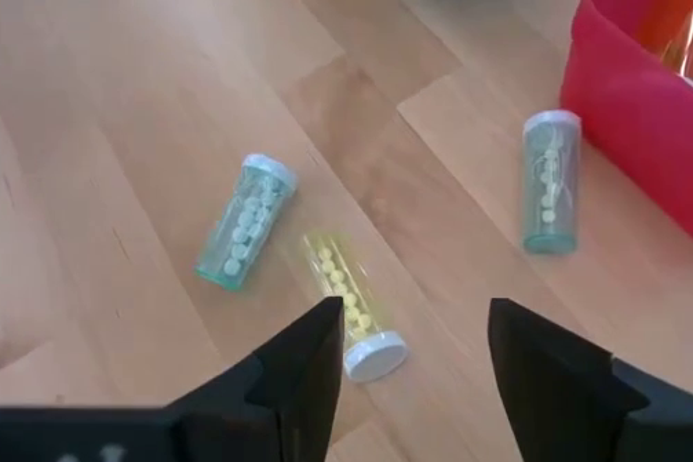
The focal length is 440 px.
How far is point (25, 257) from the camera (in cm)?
22.7
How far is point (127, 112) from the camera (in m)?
0.258
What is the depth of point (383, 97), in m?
0.248
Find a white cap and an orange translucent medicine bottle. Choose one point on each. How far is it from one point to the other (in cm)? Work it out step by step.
White cap: at (374, 357), depth ≈ 18.5 cm
Orange translucent medicine bottle: at (684, 33), depth ≈ 20.3 cm
Offset across the image ≈ 20.5 cm
Depth offset = 20.3 − 18.5 = 1.8 cm
Straight-line distance = √(offset across the image² + depth offset²) = √(20.5² + 1.8²) = 20.6 cm
